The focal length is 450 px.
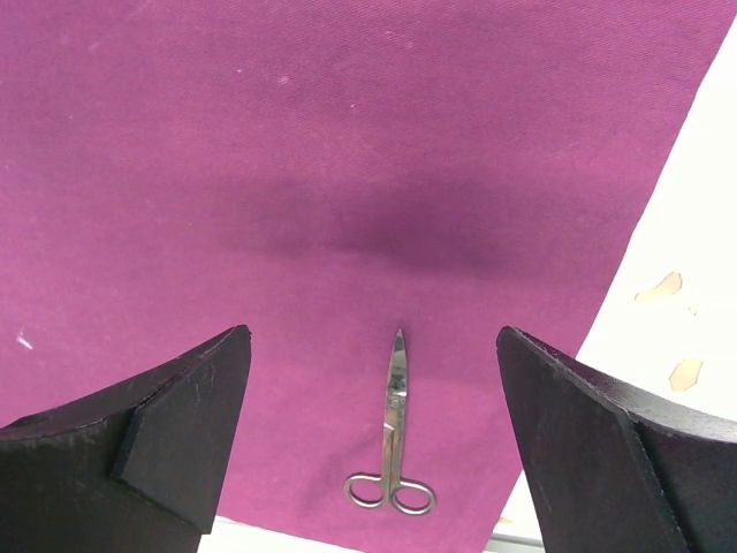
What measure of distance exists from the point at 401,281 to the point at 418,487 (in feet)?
0.427

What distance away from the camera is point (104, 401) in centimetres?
8.4

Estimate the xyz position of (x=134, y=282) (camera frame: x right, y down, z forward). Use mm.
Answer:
(-118, 0, 217)

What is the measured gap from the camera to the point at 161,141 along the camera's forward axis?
17.9 centimetres

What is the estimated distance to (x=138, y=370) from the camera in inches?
9.72

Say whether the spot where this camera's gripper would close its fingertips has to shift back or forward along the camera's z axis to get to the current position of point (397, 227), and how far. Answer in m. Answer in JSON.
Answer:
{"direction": "forward", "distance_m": 0.033}

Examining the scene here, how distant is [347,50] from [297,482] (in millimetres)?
234

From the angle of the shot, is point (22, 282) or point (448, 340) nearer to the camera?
point (448, 340)

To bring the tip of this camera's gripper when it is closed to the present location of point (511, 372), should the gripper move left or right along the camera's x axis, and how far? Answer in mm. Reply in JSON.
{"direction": "right", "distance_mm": 41}

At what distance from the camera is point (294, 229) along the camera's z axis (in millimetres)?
190

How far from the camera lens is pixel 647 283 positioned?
177 millimetres

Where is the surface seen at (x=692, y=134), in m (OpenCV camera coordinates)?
(0.105, -0.050, 0.149)

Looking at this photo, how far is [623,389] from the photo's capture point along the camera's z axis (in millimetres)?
91

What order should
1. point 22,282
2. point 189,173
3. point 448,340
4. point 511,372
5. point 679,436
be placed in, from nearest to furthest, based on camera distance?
point 679,436
point 511,372
point 189,173
point 448,340
point 22,282

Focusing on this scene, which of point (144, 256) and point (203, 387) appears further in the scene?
point (144, 256)

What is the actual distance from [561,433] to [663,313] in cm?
11.5

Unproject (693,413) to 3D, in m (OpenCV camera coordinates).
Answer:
(0.056, 0.023, 0.079)

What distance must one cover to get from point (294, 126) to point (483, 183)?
74mm

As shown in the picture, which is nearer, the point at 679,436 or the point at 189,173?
the point at 679,436

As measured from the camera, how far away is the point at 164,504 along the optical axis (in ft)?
0.293

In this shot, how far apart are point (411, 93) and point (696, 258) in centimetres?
12.3

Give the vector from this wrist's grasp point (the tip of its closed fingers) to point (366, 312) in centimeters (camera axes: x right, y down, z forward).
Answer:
(-0.4, -0.5, 5.5)

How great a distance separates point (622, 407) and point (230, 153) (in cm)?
15.8

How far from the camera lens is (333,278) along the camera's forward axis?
19.9cm

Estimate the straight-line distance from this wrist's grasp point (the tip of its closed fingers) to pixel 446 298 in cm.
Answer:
5.6

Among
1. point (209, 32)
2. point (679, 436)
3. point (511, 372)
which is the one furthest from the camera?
point (209, 32)

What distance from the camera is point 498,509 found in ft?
0.838
